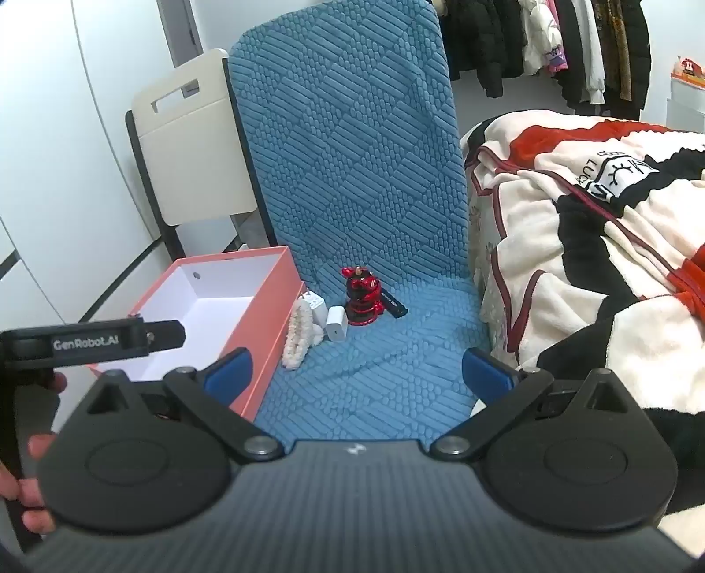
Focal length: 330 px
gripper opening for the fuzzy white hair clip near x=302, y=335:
0.061 meters
